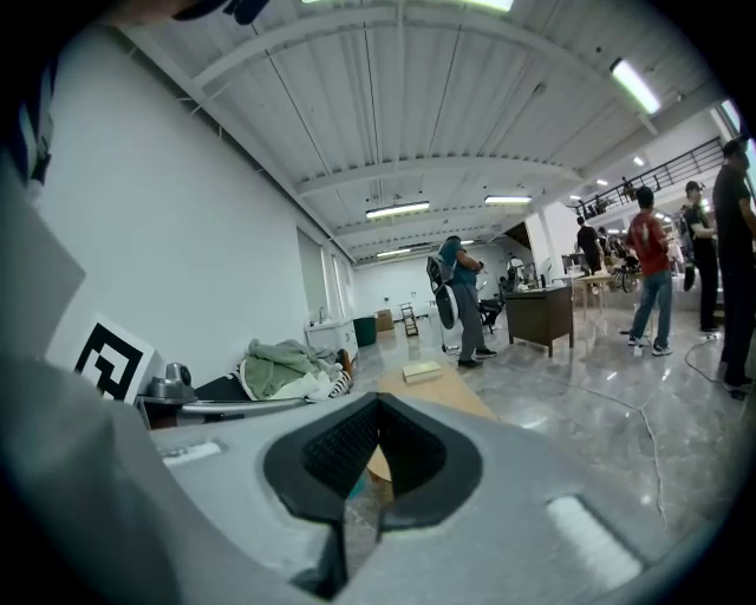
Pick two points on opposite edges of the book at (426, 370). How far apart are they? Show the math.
True size ≈ 21.0 cm
Opposite edges: (404, 376), (440, 368)
Size in the image = √((440 - 404)² + (376 - 368)²) = 37 px
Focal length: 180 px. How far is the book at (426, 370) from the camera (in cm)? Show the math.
Depth = focal length × true size / size in the image = 180 × 21.0 / 37 = 102.2 cm
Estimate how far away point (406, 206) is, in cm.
284.8
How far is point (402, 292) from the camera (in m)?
4.834
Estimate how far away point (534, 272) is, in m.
3.701
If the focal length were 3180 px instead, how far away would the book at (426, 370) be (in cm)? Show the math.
Depth = focal length × true size / size in the image = 3180 × 21.0 / 37 = 1804.9 cm
